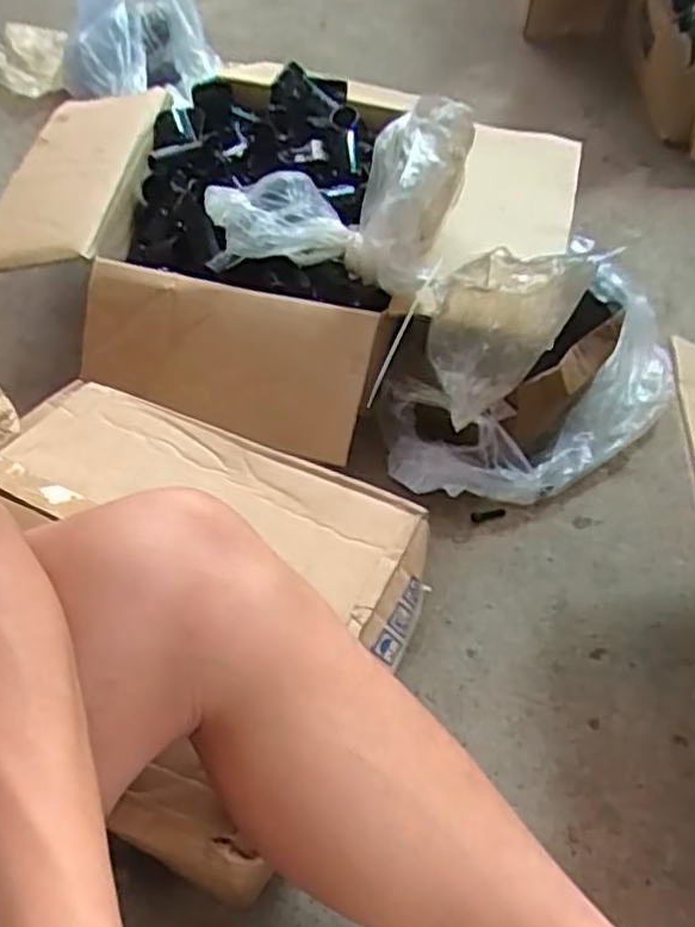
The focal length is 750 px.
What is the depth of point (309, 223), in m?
0.594
